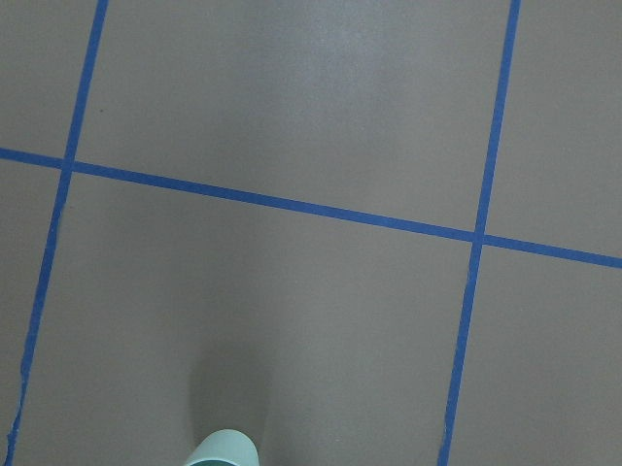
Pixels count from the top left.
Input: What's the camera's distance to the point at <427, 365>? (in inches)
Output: 17.1 in
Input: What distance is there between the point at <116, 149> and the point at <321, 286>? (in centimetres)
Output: 23.7 cm
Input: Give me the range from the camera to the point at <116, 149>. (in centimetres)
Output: 43.0 cm
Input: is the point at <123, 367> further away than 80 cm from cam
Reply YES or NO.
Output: NO
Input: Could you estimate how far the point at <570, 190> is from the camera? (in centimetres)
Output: 44.6 cm
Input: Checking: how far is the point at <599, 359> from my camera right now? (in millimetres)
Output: 442 mm
